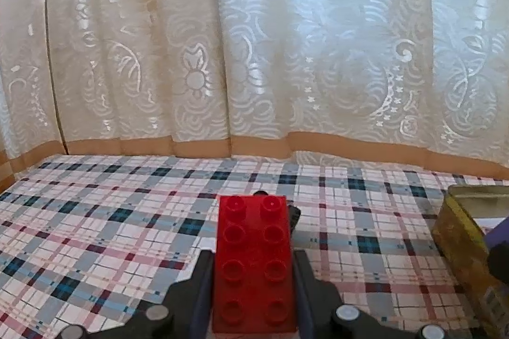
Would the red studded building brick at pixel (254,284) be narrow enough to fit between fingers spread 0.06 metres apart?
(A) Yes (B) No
A
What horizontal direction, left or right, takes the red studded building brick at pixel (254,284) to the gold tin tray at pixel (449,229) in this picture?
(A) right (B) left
A
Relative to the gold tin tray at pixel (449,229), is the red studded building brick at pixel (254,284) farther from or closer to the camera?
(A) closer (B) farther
A
